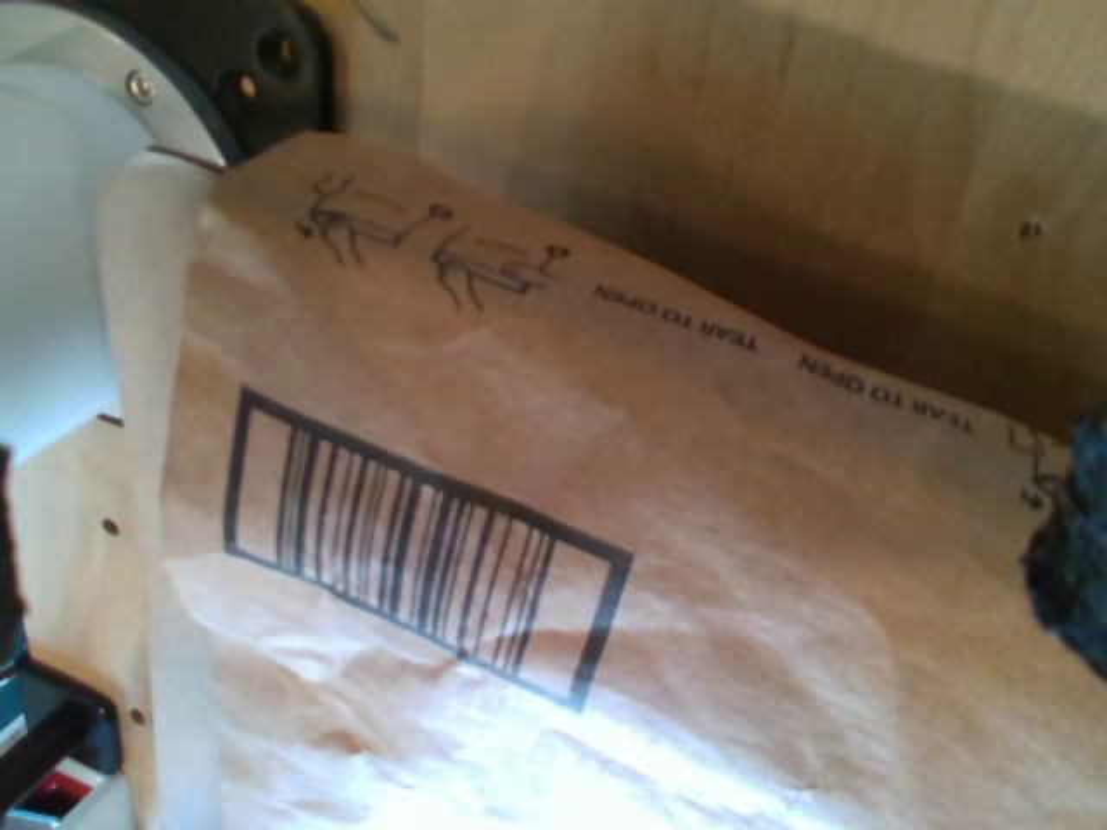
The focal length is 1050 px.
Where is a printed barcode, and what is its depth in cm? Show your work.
Position in the image: (452, 561)
Endpoints: (231, 468), (608, 633)
Size in the image = √((608 - 231)² + (633 - 468)²) = 412 px
Physical size ≈ 7.6 cm
Distance = focal length · physical size / size in the image = 1050 · 7.6 / 412 = 19.4 cm
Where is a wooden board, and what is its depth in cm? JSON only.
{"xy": [855, 165], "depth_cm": 22.8}
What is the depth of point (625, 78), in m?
0.239
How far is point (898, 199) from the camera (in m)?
0.228
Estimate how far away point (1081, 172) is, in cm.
21.1
